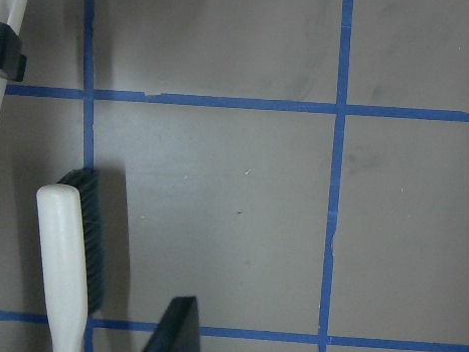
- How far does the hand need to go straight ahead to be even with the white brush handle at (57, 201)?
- 24.9 cm along the approach axis.
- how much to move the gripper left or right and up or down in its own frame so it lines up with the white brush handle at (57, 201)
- You'd move 23.3 cm to the left and 2.5 cm down.
